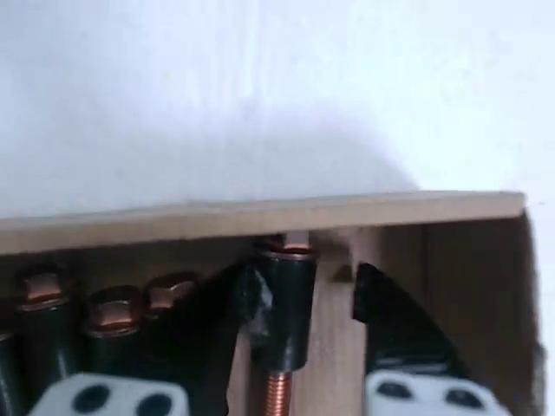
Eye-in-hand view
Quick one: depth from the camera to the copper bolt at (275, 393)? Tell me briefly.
Roughly 5.1 inches from the viewpoint.
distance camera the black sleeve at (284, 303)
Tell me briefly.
Roughly 4.7 inches.
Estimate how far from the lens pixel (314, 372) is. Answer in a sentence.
That's 5.7 inches.
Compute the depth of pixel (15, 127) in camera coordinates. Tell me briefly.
Around 4.9 inches.
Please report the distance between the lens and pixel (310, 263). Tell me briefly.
About 4.7 inches from the camera.
